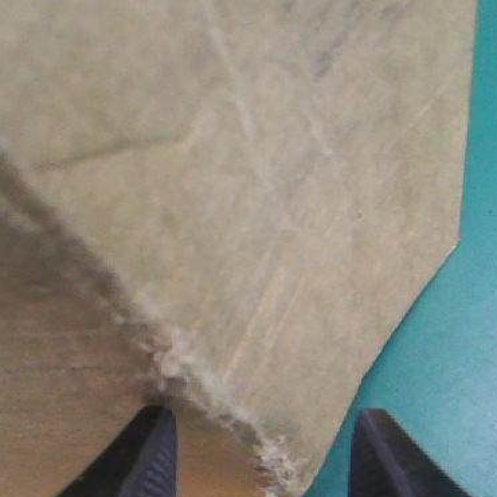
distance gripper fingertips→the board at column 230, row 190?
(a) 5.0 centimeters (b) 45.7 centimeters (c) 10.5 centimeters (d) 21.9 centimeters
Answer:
a
